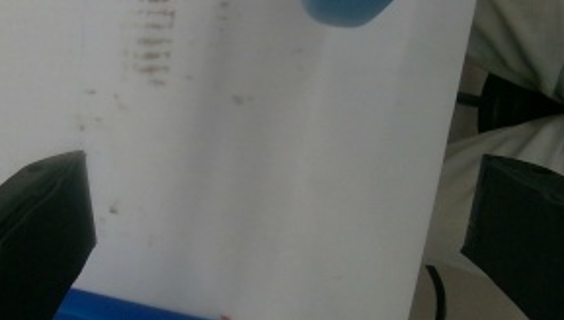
Looking through the camera, point (x=186, y=82) is about 336 mm away.
For point (x=516, y=47) versus point (x=551, y=283), closer to the camera is point (x=551, y=283).
Straight-line distance, point (x=186, y=82) to point (x=551, y=283): 299 mm.
From the lens, point (x=184, y=305) is about 361 mm away.
Going straight from point (x=184, y=305) to point (x=34, y=258) covers 314 mm.
Point (x=34, y=258) sits 70 mm from the camera.
The depth of point (x=539, y=272) is 80 mm.
